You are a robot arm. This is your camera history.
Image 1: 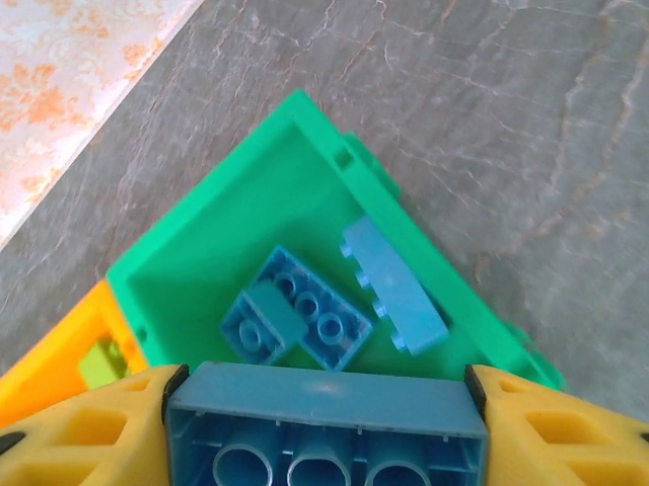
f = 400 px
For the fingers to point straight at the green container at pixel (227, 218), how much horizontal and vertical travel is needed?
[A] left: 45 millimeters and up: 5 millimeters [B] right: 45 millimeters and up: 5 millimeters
A
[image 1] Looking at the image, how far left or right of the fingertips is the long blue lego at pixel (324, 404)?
left: 1 millimeter
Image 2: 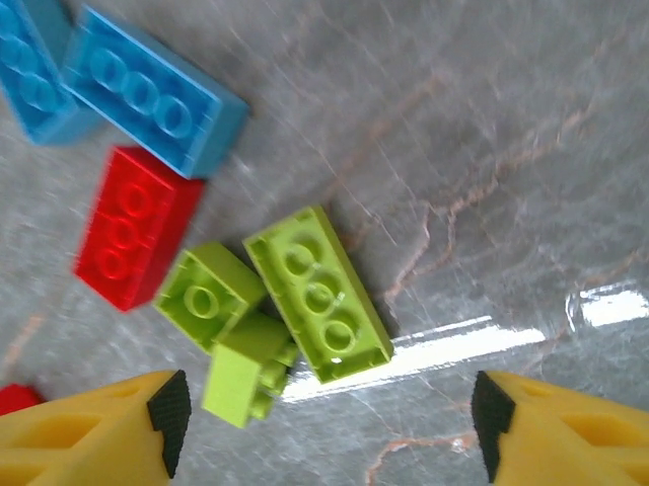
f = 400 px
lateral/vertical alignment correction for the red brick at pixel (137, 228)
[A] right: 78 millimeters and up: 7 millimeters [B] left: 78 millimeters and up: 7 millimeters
B
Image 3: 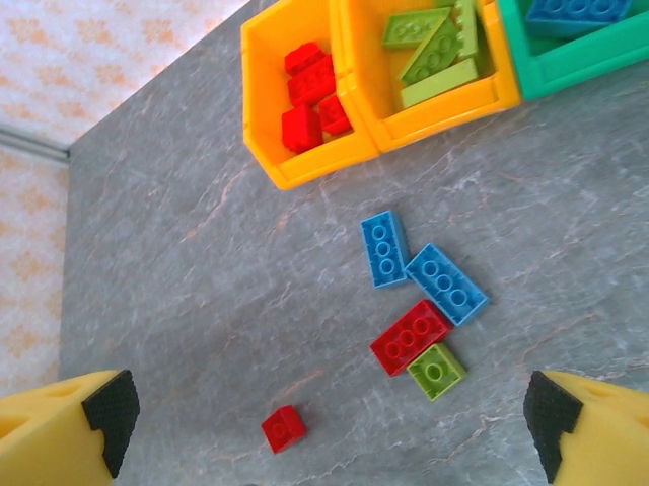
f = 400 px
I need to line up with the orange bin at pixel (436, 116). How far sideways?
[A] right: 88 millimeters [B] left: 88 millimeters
A
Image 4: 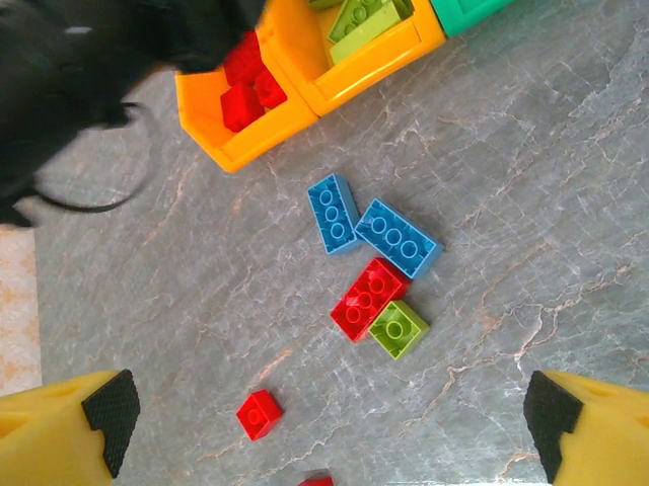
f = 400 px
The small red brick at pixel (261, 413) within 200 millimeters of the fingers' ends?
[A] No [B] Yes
A
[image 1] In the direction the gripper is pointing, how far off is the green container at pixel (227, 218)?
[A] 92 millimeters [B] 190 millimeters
A
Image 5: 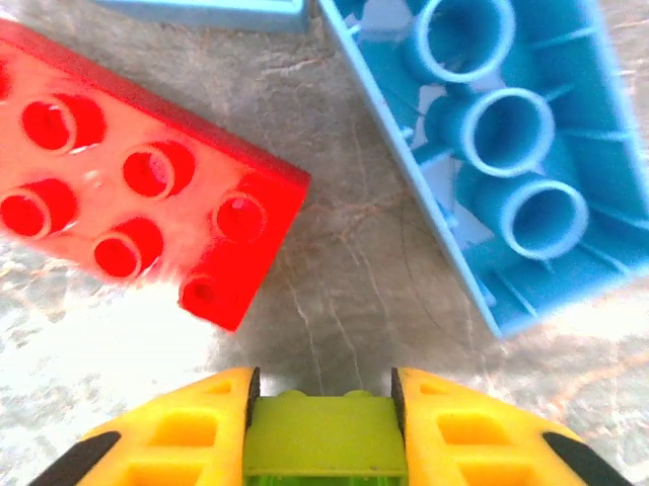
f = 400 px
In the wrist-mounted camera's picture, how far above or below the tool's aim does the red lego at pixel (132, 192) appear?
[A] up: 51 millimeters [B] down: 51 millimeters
A
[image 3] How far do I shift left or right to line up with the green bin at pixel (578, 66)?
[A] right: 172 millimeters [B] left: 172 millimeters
A
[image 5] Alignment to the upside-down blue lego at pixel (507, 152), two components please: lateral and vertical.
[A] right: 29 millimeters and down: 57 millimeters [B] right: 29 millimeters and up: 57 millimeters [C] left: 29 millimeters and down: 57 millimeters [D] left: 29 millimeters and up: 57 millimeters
B
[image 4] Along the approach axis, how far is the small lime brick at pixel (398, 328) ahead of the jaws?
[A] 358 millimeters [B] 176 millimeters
B
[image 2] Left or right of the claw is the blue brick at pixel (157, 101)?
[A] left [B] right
A
